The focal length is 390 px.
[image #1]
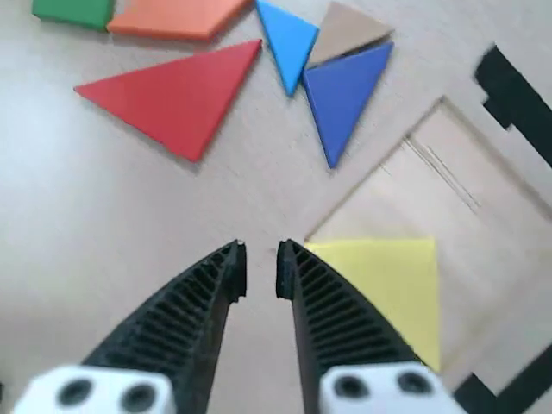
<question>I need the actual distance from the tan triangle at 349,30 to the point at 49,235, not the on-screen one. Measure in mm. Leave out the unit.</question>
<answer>186</answer>
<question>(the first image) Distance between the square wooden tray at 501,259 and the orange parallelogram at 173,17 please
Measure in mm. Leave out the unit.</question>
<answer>209</answer>
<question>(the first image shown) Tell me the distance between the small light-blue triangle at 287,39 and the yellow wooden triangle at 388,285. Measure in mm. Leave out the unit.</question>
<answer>134</answer>
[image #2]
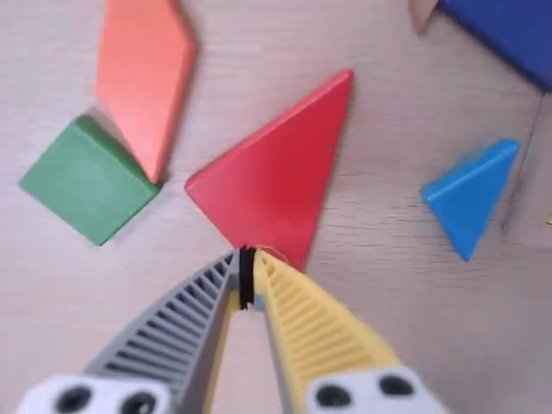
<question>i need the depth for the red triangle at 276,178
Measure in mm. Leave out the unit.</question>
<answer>139</answer>
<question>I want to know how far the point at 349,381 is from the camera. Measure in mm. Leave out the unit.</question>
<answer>72</answer>
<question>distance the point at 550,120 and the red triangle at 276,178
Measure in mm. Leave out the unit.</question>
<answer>89</answer>
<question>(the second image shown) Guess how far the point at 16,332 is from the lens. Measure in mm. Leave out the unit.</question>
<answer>178</answer>
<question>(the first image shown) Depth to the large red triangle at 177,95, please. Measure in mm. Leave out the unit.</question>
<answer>198</answer>
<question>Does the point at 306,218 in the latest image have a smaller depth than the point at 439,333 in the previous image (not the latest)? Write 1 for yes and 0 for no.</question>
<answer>1</answer>
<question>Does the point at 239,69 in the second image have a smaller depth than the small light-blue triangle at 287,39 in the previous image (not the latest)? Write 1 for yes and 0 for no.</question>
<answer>1</answer>
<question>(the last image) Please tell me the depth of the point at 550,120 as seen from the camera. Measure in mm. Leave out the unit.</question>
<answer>124</answer>
